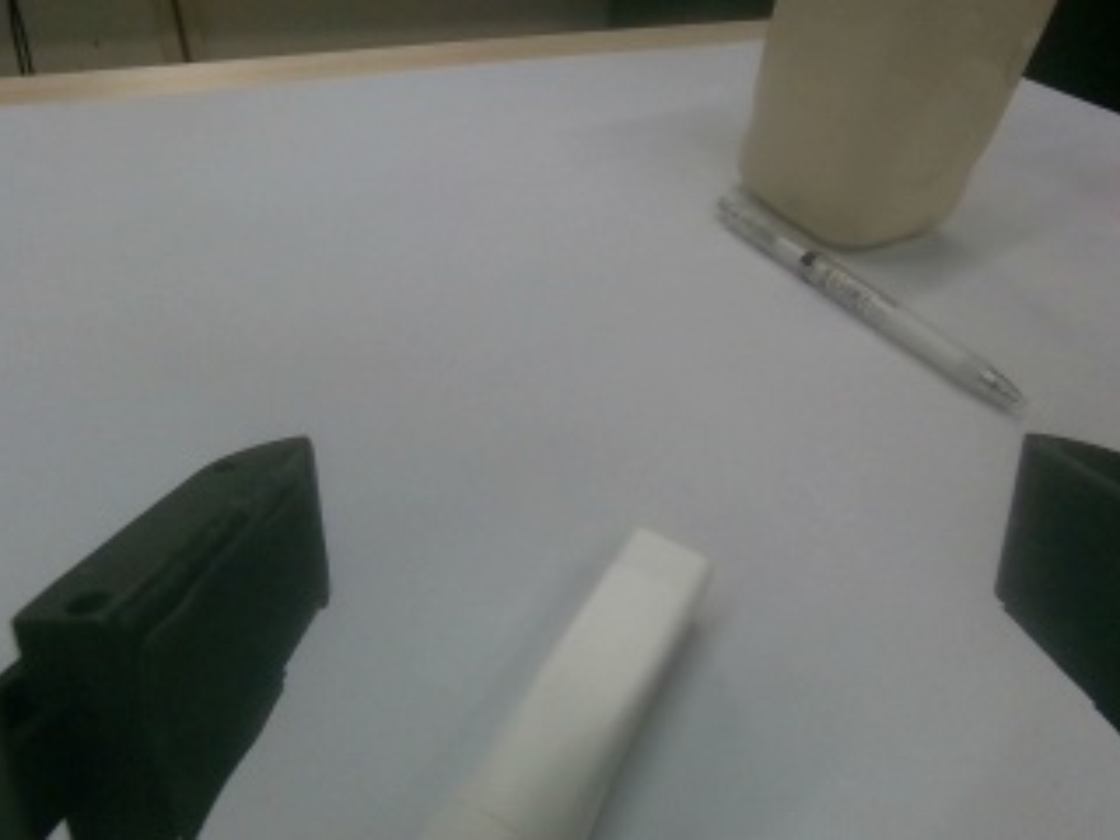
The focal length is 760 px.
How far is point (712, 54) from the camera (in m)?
0.502
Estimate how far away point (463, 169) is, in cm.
33.4
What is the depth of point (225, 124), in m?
0.338
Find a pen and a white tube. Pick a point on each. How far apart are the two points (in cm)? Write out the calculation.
Pen: at (820, 271), depth ≈ 29.2 cm
White tube: at (533, 792), depth ≈ 12.2 cm
Gap in the image plane ≈ 15.3 cm
Depth gap = 29.2 - 12.2 = 17.0 cm
Straight-line distance = √(gap in the image plane² + depth gap²) = √(15.3² + 17.0²) = 22.9 cm
